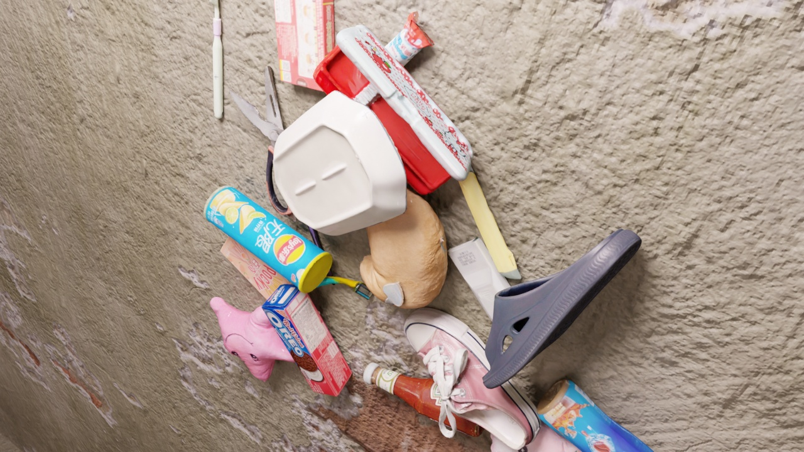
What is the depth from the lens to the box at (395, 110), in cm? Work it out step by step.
Edge pixels: (336, 36), (466, 177)
Physical size parallel to the image plane ≈ 21.3 cm
Apparent size = √((466 - 336)² + (177 - 36)²) = 192 px
Focal length ≈ 580 px
Distance = focal length · physical size / apparent size = 580 · 21.3 / 192 = 64.3 cm
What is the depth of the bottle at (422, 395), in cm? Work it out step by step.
Edge pixels: (367, 365), (481, 430)
Physical size parallel to the image plane ≈ 20.3 cm
Apparent size = √((481 - 367)² + (430 - 365)²) = 131 px
Distance = focal length · physical size / apparent size = 580 · 20.3 / 131 = 89.9 cm
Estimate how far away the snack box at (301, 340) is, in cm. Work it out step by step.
Edge pixels: (277, 287), (339, 393)
Physical size parallel to the image plane ≈ 20.3 cm
Apparent size = √((339 - 277)² + (393 - 287)²) = 123 px
Distance = focal length · physical size / apparent size = 580 · 20.3 / 123 = 95.7 cm
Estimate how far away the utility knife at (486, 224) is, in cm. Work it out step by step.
Edge pixels: (465, 178), (512, 279)
Physical size parallel to the image plane ≈ 13.7 cm
Apparent size = √((512 - 465)² + (279 - 178)²) = 111 px
Distance = focal length · physical size / apparent size = 580 · 13.7 / 111 = 71.6 cm
